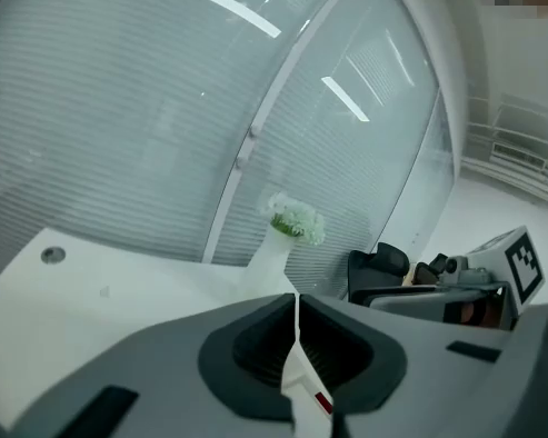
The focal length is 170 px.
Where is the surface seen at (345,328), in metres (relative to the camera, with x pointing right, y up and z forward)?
(0.030, -0.049, 0.062)

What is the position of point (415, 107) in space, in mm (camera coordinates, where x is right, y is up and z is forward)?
(833, 691, 686)

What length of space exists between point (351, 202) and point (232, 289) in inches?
24.63

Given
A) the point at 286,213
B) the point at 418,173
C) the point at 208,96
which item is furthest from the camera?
the point at 418,173

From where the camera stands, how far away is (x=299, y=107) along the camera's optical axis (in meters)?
0.46

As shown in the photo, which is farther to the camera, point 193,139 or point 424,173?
point 424,173

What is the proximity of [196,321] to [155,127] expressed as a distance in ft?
1.41

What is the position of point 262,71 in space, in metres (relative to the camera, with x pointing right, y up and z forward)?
(-0.041, 0.391, 0.363)

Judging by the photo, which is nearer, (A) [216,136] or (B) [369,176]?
(A) [216,136]

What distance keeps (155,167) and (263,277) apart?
36.2 centimetres

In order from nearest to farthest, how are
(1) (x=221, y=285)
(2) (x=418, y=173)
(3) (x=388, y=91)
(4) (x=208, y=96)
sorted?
(4) (x=208, y=96) → (1) (x=221, y=285) → (3) (x=388, y=91) → (2) (x=418, y=173)

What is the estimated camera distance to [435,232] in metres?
1.97

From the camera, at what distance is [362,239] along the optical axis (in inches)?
35.66

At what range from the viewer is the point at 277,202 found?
303mm

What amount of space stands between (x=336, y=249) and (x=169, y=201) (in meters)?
0.75

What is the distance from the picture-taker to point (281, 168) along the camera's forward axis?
20.46 inches

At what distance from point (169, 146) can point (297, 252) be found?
0.58 meters

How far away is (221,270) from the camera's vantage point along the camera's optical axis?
485 millimetres

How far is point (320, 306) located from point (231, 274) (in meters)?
0.45

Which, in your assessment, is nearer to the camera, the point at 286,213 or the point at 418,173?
the point at 286,213

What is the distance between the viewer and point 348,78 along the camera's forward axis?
47.3 cm

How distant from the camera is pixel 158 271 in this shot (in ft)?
1.22

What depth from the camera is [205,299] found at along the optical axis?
1.189 ft
